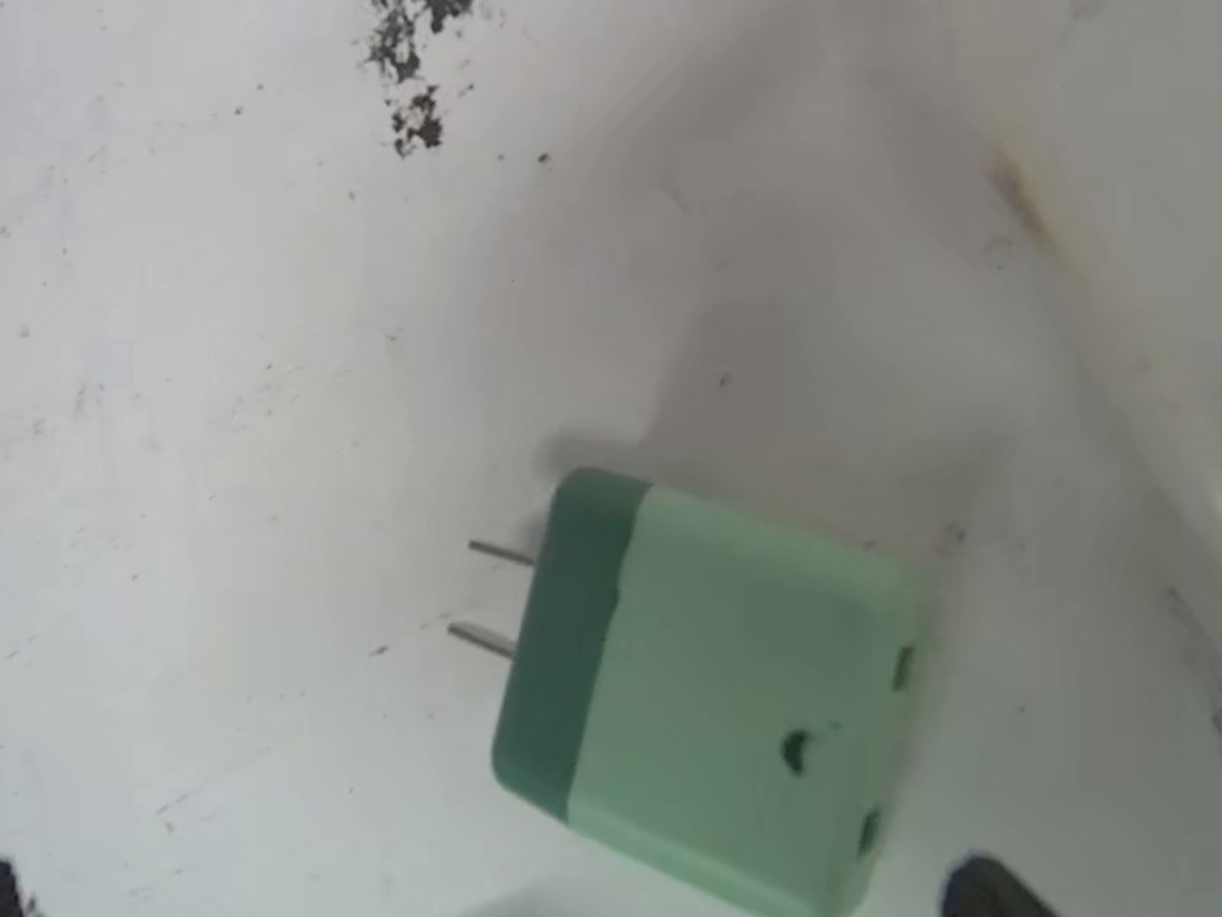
The span of the green plug at pixel [706, 693] from edge to edge is 4.6 cm.
In this image, the depth of the green plug at pixel [706, 693] is roughly 12.3 cm.
